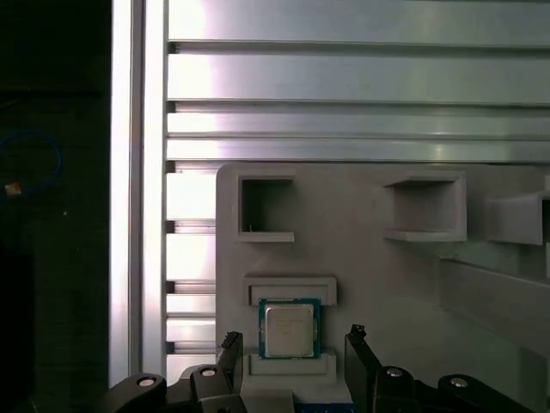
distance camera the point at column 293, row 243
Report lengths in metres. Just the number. 0.221
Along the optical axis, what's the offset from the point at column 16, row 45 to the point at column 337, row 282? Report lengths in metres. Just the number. -0.857
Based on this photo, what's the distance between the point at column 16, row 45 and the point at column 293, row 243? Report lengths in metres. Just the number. 1.317
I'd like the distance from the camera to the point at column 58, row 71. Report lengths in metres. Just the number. 1.077
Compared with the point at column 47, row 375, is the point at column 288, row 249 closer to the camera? Yes
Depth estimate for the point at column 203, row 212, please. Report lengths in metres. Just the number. 0.227
